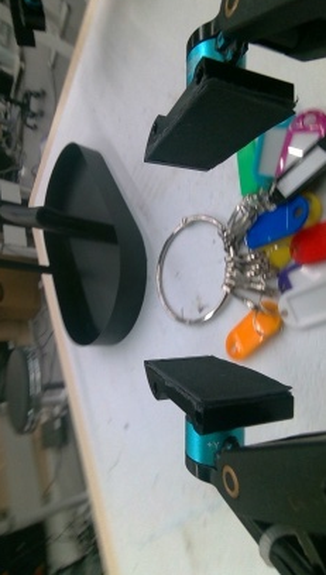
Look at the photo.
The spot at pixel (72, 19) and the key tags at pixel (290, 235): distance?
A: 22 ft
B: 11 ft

B

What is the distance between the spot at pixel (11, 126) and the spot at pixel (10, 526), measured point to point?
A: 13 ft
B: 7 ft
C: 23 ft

A

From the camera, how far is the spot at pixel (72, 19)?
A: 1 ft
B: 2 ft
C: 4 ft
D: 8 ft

D

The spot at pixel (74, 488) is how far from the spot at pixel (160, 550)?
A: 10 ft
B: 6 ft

B

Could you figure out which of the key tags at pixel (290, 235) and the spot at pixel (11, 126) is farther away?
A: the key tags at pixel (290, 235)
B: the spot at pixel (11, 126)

B

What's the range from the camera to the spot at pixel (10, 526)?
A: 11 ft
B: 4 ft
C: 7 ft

B

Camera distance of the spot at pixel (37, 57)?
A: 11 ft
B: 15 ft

A

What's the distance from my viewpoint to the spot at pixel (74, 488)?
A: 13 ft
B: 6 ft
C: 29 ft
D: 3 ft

B

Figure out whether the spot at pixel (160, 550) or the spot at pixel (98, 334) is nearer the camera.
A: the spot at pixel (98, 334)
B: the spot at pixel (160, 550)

B

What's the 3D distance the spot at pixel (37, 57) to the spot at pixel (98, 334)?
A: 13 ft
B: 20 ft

A

